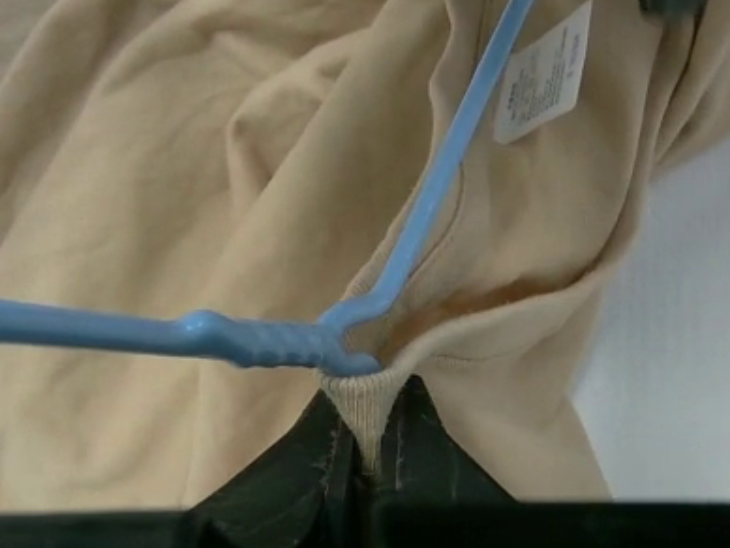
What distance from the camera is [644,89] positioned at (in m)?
0.20

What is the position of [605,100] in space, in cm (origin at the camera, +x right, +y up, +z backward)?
(6.5, 4.7, -19.7)

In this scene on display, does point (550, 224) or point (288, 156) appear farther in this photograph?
point (288, 156)

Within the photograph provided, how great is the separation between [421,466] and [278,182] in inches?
5.75

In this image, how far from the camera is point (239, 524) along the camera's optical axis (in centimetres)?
7.4

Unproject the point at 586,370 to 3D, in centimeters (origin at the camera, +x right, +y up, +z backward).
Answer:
(7.8, -3.4, -25.2)

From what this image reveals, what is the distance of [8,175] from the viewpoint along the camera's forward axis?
0.28 m

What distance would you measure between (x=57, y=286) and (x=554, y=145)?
0.571 feet

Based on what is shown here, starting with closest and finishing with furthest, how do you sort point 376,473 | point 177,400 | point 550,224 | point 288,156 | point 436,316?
point 376,473 < point 436,316 < point 550,224 < point 288,156 < point 177,400

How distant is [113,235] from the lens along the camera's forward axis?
264 millimetres

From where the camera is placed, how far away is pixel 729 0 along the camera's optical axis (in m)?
0.19

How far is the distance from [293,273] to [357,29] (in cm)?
9.8

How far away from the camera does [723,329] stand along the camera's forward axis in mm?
245

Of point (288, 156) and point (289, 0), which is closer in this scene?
point (288, 156)

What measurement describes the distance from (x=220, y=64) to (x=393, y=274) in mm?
175

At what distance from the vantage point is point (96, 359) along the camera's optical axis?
10.10 inches

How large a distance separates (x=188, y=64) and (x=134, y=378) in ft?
0.37

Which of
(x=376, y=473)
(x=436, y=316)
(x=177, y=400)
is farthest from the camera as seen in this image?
(x=177, y=400)

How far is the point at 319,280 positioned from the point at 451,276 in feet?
0.27

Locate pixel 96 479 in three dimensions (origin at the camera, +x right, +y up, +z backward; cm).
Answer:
(-8.9, -6.9, -24.8)

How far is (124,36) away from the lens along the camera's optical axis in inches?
10.94

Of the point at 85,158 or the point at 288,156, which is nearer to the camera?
the point at 288,156

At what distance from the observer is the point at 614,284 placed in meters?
0.26
